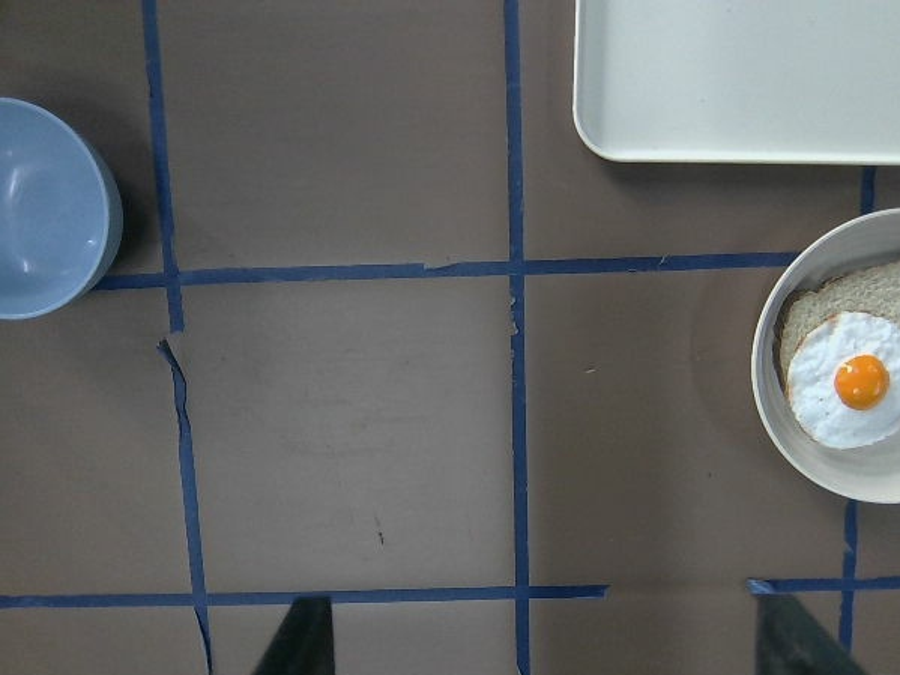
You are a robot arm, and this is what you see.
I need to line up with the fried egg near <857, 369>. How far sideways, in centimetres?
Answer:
22.9 to the right
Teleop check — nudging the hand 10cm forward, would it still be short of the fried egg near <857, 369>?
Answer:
Yes
